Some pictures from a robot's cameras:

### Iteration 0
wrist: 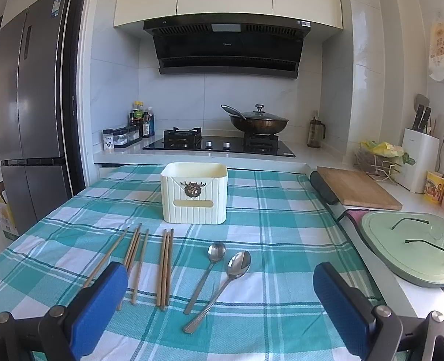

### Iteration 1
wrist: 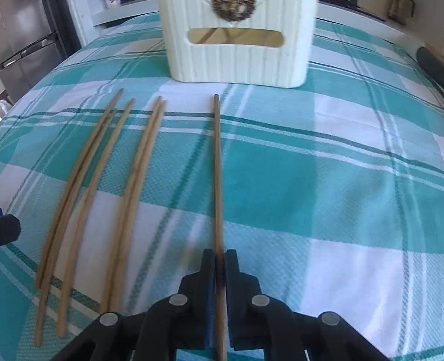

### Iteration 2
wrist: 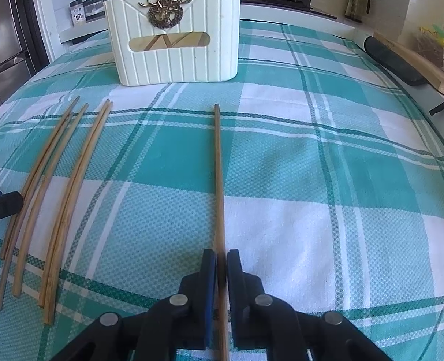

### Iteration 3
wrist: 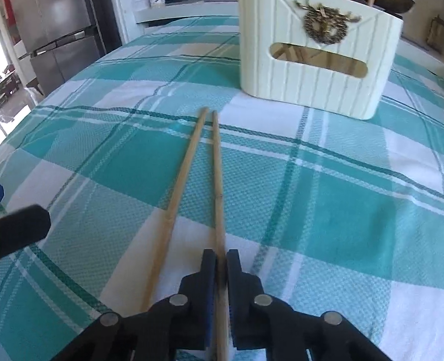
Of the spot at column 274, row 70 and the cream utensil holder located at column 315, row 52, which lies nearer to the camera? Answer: cream utensil holder located at column 315, row 52
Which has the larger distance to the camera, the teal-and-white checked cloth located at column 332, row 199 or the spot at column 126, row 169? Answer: spot at column 126, row 169
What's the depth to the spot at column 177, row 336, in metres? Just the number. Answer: 0.061
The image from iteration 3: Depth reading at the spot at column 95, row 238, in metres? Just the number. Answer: 0.136
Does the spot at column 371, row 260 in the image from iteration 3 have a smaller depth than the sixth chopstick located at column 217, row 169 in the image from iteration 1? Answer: yes
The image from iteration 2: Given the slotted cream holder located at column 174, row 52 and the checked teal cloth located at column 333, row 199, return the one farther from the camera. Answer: slotted cream holder
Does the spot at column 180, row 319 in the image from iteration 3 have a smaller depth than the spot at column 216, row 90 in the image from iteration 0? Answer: yes
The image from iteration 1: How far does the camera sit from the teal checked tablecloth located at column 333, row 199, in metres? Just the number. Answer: 0.144
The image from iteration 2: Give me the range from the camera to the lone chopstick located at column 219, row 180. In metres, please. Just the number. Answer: 0.158
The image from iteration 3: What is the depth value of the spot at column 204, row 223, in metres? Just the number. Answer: 0.141
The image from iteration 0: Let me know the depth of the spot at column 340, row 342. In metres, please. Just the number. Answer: 0.231
